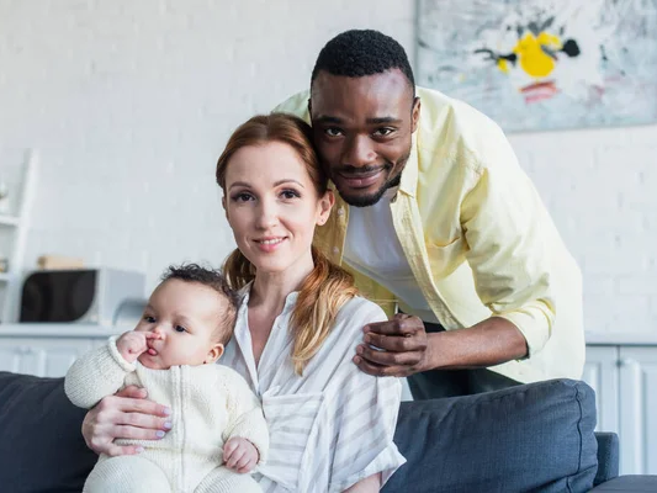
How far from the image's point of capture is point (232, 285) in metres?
1.79

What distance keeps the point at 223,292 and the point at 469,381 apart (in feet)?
2.70

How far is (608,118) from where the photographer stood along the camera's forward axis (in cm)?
358

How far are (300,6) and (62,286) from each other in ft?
5.71

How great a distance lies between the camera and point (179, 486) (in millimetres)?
1358

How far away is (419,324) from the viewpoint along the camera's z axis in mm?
1515

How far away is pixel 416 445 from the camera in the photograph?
64.7 inches

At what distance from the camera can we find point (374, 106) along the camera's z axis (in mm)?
1621

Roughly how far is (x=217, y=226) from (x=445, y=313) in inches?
92.8

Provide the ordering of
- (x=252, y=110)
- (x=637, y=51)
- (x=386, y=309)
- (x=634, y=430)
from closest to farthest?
(x=386, y=309) < (x=634, y=430) < (x=637, y=51) < (x=252, y=110)

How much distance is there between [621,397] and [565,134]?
3.87ft

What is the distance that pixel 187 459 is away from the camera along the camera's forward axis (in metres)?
1.38

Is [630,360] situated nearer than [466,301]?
No

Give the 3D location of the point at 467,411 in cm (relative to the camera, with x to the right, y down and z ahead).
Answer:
(27, 31, 167)

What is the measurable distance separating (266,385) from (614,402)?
1.89m

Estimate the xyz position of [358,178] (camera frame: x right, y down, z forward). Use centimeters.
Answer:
(6, -13, 165)

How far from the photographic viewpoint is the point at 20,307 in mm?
4373

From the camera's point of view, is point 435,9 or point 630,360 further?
point 435,9

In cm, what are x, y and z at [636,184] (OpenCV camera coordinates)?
(125, -25, 355)

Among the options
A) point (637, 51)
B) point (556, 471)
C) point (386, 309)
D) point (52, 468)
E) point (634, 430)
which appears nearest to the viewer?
point (556, 471)

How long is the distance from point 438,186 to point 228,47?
105 inches

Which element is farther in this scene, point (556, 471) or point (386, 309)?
point (386, 309)

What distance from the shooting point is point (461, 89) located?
3.80m
